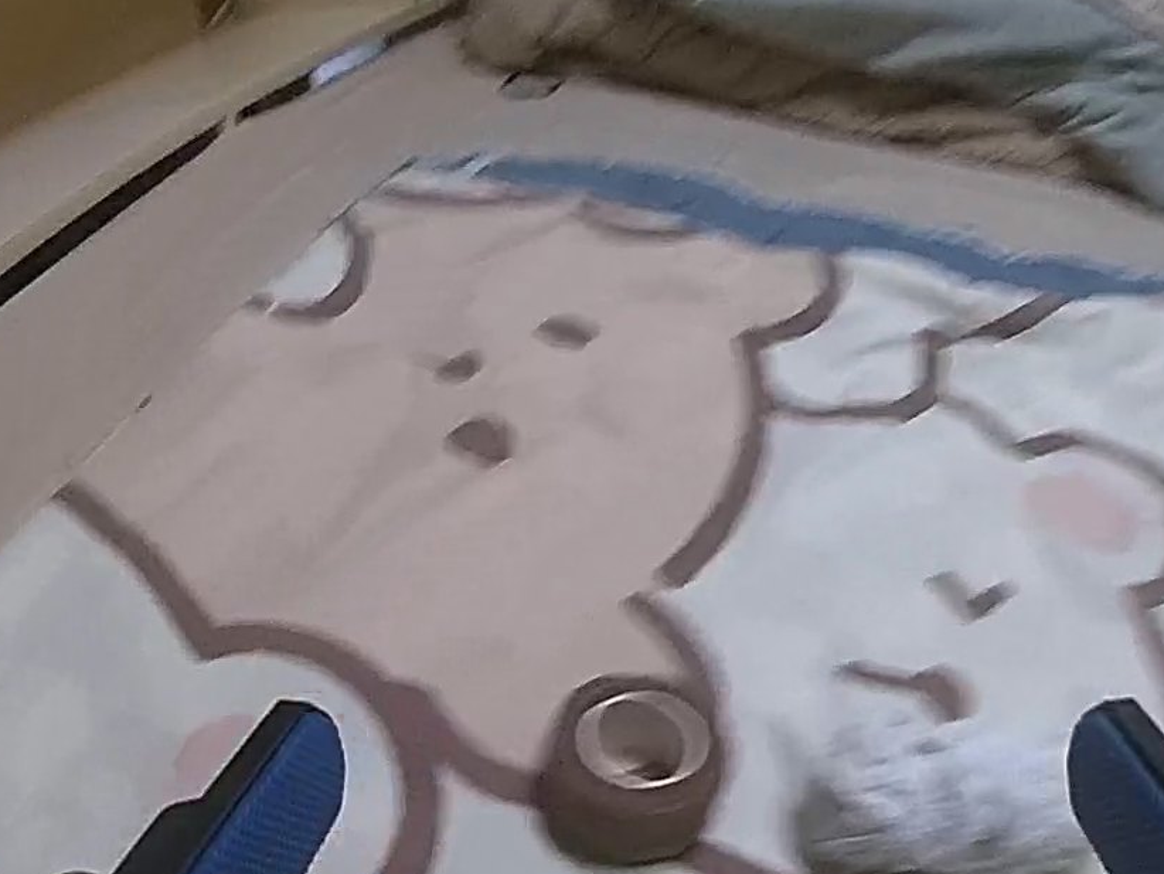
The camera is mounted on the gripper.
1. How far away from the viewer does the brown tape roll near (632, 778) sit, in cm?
About 19.9 cm.
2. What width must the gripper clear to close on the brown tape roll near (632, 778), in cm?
About 4.1 cm.
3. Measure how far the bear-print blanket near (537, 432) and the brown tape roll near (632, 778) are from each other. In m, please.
About 0.159 m.
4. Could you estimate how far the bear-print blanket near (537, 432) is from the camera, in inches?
About 12.8 in.
